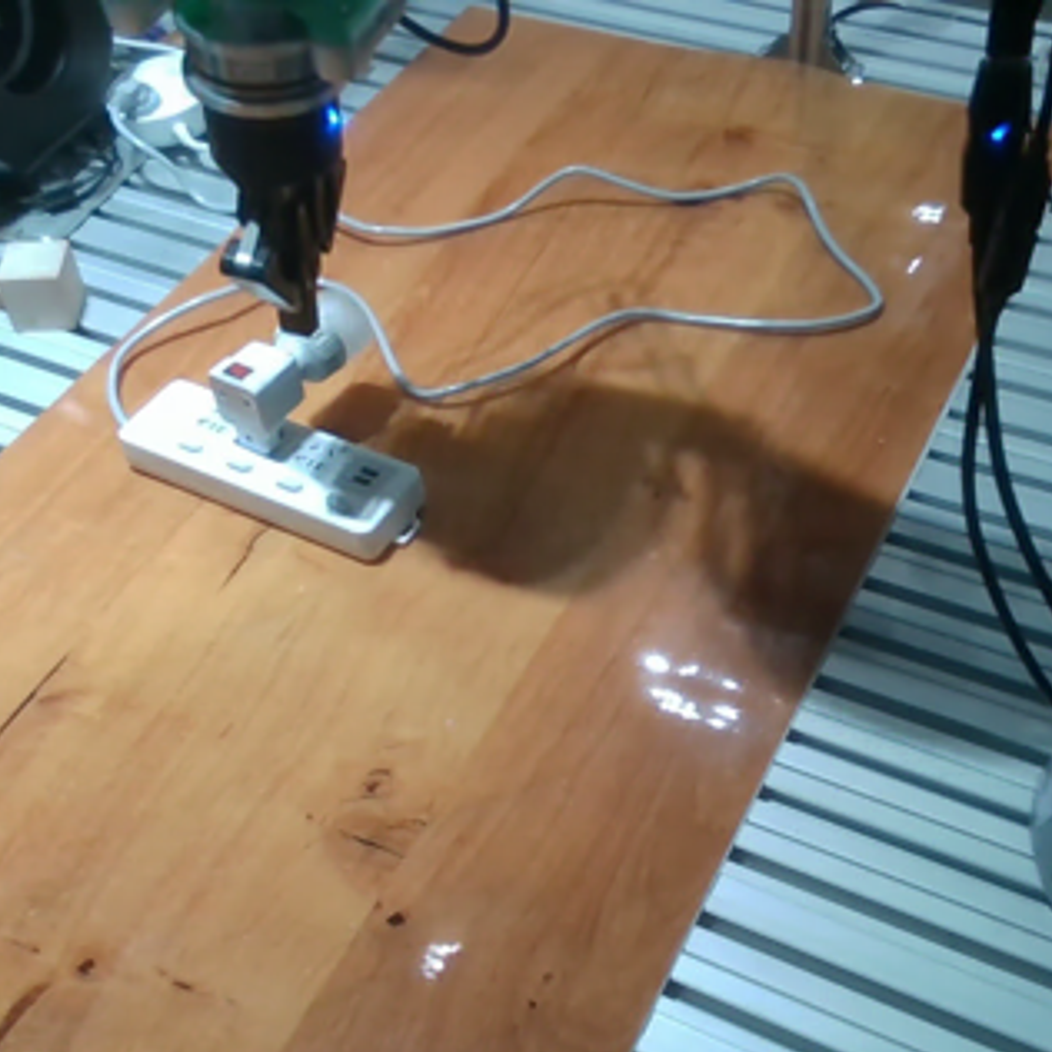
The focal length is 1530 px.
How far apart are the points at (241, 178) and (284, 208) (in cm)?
3.5
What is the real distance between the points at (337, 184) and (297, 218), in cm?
6.9
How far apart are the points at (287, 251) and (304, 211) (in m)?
0.032
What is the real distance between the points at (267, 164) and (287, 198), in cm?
4.0
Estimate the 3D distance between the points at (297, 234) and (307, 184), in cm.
3.1
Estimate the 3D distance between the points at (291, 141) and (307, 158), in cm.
1.5
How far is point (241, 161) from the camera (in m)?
0.846
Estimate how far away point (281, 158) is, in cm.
84.3
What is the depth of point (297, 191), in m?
0.894
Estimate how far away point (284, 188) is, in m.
0.877
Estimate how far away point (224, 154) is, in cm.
85.0
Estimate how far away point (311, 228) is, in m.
0.924
